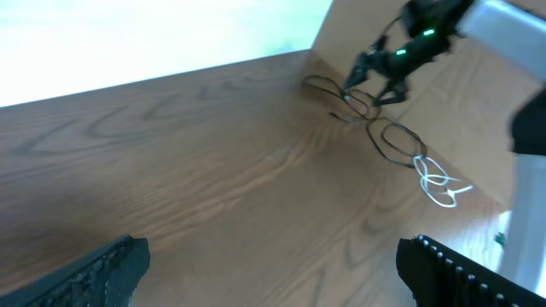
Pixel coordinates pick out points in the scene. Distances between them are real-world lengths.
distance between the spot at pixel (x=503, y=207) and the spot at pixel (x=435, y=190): 25.9 cm
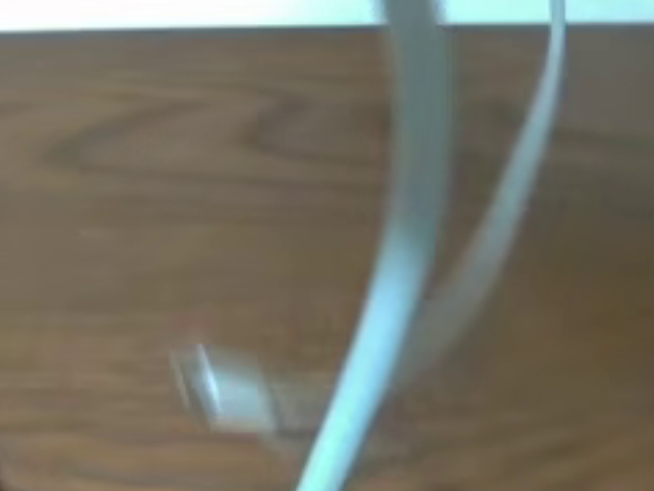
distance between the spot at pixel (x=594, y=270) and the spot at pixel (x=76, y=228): 33.6 cm
